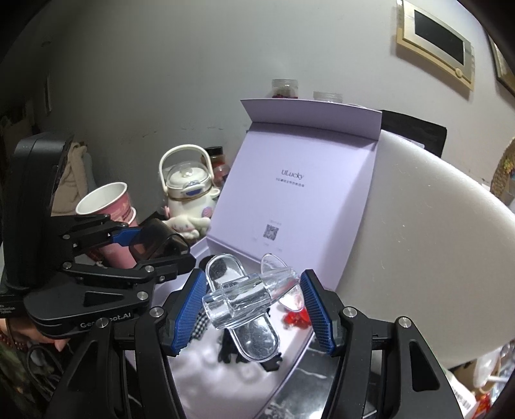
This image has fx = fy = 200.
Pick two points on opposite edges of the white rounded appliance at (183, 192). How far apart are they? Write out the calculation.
Actual size ≈ 9.5 cm
Edges: (165, 195), (218, 188)
Apparent size = √((218 - 165)² + (195 - 188)²) = 53 px
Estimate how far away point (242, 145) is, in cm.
33.6
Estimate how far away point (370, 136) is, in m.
0.234
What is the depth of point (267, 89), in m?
0.403
